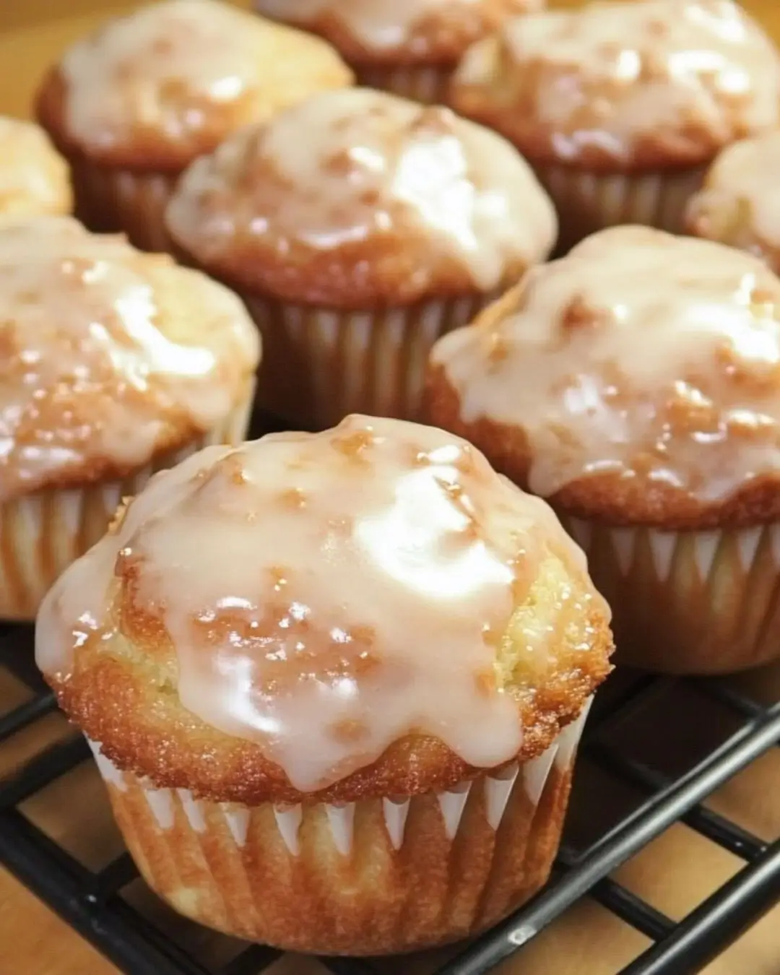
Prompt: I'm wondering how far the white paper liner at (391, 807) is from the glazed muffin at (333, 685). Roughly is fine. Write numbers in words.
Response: Two centimetres.

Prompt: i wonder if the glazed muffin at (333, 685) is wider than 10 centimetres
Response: No.

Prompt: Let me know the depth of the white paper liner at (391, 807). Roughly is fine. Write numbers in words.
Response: Twenty-four centimetres.

